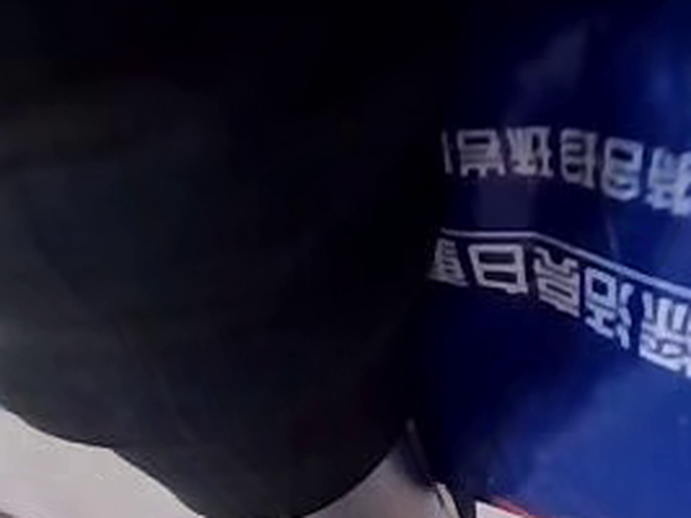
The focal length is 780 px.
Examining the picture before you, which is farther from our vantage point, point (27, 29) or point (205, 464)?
point (205, 464)

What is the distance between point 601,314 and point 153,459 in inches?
1.70

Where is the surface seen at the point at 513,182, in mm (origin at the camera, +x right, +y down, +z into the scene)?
(15, -7, 71)

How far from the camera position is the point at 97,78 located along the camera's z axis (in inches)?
2.01

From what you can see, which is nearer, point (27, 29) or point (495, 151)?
point (27, 29)

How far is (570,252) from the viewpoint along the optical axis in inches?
2.76

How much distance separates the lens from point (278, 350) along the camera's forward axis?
0.065 metres

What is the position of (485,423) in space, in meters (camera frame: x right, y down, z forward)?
(0.015, 0.017, 0.081)

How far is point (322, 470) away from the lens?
0.075m

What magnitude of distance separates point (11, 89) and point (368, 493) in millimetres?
50

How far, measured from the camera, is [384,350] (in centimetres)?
7.5

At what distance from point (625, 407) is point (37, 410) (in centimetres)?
5.2

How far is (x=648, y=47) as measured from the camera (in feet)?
0.205

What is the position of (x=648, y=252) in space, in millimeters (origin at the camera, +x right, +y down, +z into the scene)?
(26, -1, 66)

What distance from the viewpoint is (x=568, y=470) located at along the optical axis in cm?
7.6

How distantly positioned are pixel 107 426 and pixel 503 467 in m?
0.041

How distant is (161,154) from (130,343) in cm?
1.6

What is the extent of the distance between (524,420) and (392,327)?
0.017 metres

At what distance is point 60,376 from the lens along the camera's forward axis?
0.065 metres

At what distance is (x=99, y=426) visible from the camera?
6.8 cm
